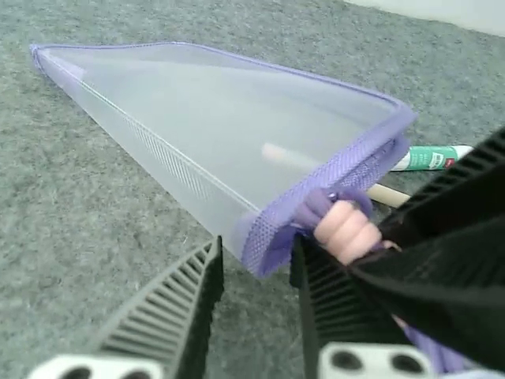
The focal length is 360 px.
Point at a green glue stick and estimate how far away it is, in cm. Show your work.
Position in the image: (421, 157)
Edges: (431, 146), (432, 169)
Size in pixels = sqrt((432 - 431)**2 + (169 - 146)**2) = 23 px
True size ~ 1.8 cm
Depth = focal length * true size / size in pixels = 360 * 1.8 / 23 = 28.2 cm
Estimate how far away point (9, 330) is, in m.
0.171
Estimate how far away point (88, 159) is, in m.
0.232
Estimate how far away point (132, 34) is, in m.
0.309
